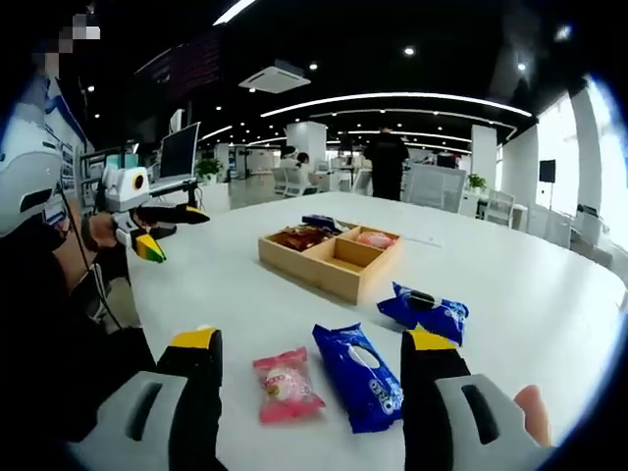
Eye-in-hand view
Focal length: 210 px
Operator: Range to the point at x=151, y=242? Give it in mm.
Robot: 214 mm.
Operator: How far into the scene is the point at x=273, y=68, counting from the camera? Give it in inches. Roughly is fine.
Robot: 88 in.
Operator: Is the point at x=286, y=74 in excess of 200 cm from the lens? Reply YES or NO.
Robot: YES.
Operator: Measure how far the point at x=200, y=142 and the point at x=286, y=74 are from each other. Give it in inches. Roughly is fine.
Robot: 156 in.
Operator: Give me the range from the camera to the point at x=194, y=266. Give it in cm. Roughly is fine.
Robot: 35 cm.
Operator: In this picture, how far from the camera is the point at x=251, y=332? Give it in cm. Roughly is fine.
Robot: 21 cm.
